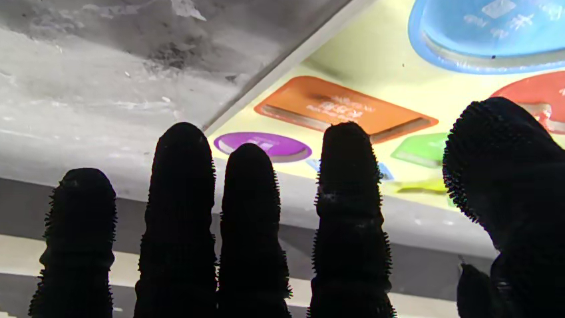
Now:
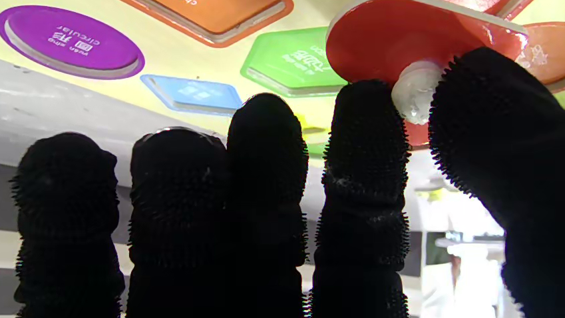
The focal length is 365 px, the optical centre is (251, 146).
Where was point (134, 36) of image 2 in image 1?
[306, 141]
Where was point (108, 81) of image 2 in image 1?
[281, 163]
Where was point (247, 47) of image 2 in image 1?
[398, 142]
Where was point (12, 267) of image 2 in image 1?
hidden
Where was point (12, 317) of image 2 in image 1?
out of view
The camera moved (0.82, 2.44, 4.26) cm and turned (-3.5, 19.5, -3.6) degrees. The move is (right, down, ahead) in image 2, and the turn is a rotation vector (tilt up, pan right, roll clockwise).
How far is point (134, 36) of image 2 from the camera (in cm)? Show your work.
Same point in image 1: (306, 141)
Lens distortion: small
With the camera's turn undone = (306, 141) rotated by (3.5, -19.5, 3.6) degrees = (181, 118)
Parallax in y = 118 - 36 = 82 px
Pixels from centre = 118 - 146 = -28 px
Depth = (focal length * move down - pixels from centre * move ahead) / parallax = (365 * 2.44 - (-28) * 4.26) / 82 = (890.6 - (-119.28)) / 82 = 1009.88 / 82 = 12.3 cm
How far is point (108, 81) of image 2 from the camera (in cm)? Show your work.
Same point in image 1: (281, 163)
Lens distortion: small
With the camera's turn undone = (281, 163) rotated by (3.5, -19.5, 3.6) degrees = (154, 139)
Parallax in y = 139 - 81 = 58 px
Pixels from centre = 139 - 146 = -7 px
Depth = (focal length * move down - pixels from centre * move ahead) / parallax = (365 * 2.44 - (-7) * 4.26) / 58 = (890.6 - (-29.82)) / 58 = 920.42 / 58 = 15.9 cm
